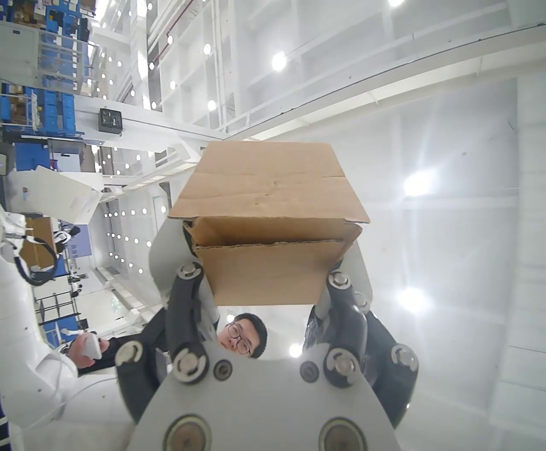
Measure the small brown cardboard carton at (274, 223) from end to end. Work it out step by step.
Actual span ≈ 7.7 cm
Edge pixels: (184, 223), (358, 223)
Span in pixels = 358 - 184 = 174 px
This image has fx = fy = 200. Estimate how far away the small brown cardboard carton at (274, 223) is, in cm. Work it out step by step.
Depth = focal length × actual span / span in pixels = 200 × 7.7 / 174 = 8.9 cm
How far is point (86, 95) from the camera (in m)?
4.85
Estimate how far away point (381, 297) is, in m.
4.90
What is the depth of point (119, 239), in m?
8.01
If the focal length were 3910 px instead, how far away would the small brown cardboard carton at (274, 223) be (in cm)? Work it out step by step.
Depth = focal length × actual span / span in pixels = 3910 × 7.7 / 174 = 173.0 cm
